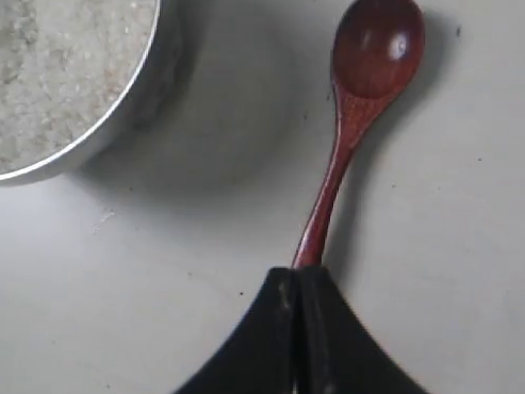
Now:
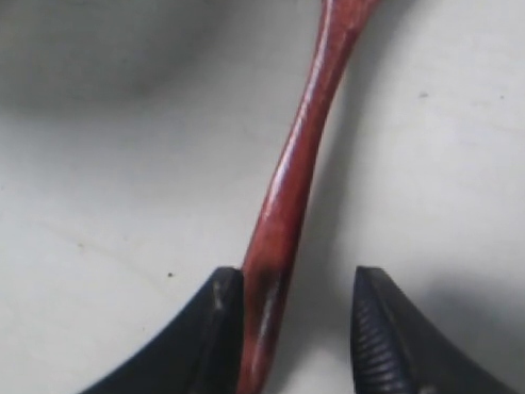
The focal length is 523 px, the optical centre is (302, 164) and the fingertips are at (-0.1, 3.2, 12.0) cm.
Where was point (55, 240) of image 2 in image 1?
[177, 270]
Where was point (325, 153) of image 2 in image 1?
[336, 221]
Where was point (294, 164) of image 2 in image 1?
[317, 222]
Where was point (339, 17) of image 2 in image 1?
[343, 141]
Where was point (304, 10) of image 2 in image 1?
[325, 138]
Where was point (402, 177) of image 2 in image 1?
[381, 236]
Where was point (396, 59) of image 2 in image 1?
[377, 166]
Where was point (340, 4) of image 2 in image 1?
[344, 135]
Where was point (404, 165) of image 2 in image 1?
[382, 228]
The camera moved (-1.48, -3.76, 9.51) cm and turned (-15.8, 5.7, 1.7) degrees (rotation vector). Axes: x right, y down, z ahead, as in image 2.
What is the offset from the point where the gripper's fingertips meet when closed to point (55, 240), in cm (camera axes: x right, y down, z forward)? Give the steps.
Same point in image 1: (177, 270)
Lens distortion: small
Without the rotation = (177, 270) rotated by (15.8, -5.7, -1.7) degrees = (124, 130)
Shift in y = 130 - 240 = -110 px
Pixels from centre = 130 - 164 = -34 px
Depth = (focal length * move down - pixels from centre * move ahead) / shift = (523 * (-3.76) - (-34) * 9.51) / (-110) = (-1966.48 - (-323.34)) / (-110) = -1643.14 / (-110) = 14.9 cm
Right of the camera = (x - centre x) * depth / focal length = (55 - 302) * 14.9 / 523 = -7.0 cm
Down from the camera = (y - centre y) * depth / focal length = (240 - 164) * 14.9 / 523 = 2.2 cm
From the fingertips = (right, down, depth) - fingertips = (-7.0, 2.2, 14.9) - (-0.1, 3.2, 12.0) = (-6.9, -1.0, 2.9) cm
If I closed now, would that point be between the fingertips? no
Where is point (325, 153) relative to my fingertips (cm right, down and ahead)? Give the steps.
Same point in image 1: (336, 221)
Lens distortion: small
Without the rotation = (336, 221) rotated by (15.8, -5.7, -1.7) degrees = (283, 75)
Shift in y = 75 - 153 = -78 px
Pixels from centre = 75 - 164 = -89 px
Depth = (focal length * move down - pixels from centre * move ahead) / shift = (523 * (-3.76) - (-89) * 9.51) / (-78) = (-1966.48 - (-846.39)) / (-78) = -1120.09 / (-78) = 14.4 cm
Right of the camera = (x - centre x) * depth / focal length = (325 - 302) * 14.4 / 523 = 0.6 cm
Down from the camera = (y - centre y) * depth / focal length = (153 - 164) * 14.4 / 523 = -0.3 cm
From the fingertips = (right, down, depth) - fingertips = (0.6, -0.3, 14.4) - (-0.1, 3.2, 12.0) = (0.7, -3.5, 2.4) cm
If I closed now, would that point be between the fingertips? no
